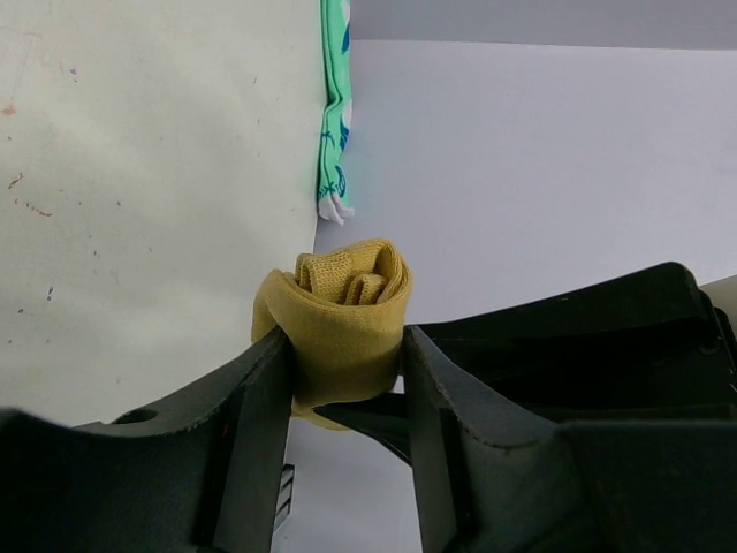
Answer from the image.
Operator: How long is a straight line from the fingertips to the yellow fabric seen at (341, 305), in centimeters? Roughly is fine. Answer in a sentence.
Robot: The gap between the jaw tips and the yellow fabric seen at (341, 305) is about 3cm.
